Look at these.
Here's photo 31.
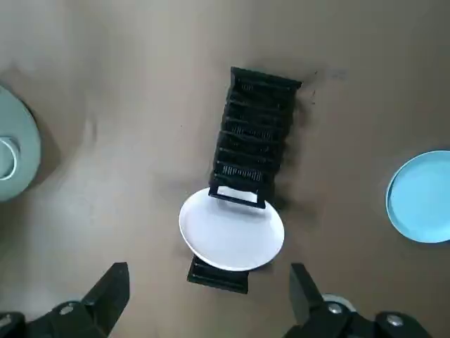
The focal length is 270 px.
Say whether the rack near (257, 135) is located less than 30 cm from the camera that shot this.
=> no
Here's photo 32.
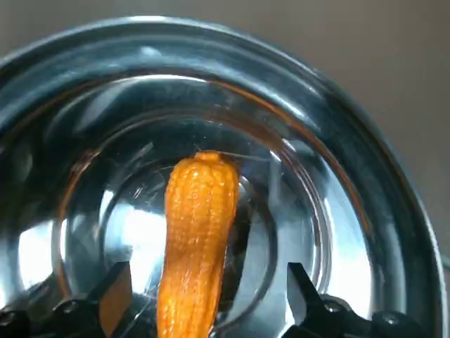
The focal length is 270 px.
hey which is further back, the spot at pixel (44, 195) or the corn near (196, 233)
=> the spot at pixel (44, 195)
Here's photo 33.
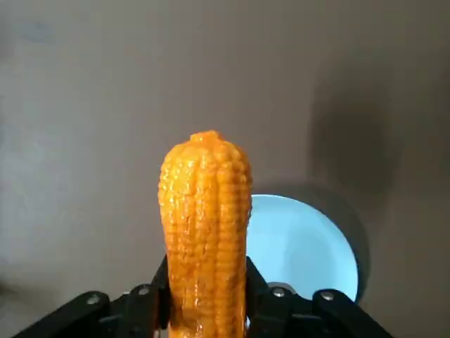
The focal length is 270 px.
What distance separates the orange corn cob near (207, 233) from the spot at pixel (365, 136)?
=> 19.1 cm
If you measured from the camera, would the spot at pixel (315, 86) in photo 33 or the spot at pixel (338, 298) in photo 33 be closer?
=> the spot at pixel (338, 298) in photo 33
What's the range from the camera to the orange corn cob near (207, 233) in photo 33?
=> 11.2 cm
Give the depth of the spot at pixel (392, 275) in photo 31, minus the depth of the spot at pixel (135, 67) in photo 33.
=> 34.0 cm
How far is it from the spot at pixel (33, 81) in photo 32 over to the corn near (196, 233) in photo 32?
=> 13.8 cm
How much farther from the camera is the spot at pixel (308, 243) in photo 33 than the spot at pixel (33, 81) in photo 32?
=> 9.3 cm
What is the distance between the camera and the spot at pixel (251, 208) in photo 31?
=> 51.7 cm
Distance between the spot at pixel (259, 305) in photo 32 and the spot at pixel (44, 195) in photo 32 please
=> 18.9 cm
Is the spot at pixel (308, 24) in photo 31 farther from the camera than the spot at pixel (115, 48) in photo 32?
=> yes
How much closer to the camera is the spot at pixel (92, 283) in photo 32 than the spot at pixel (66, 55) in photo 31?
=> 30.8 cm
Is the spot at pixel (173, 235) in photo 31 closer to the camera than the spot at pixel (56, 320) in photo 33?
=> no
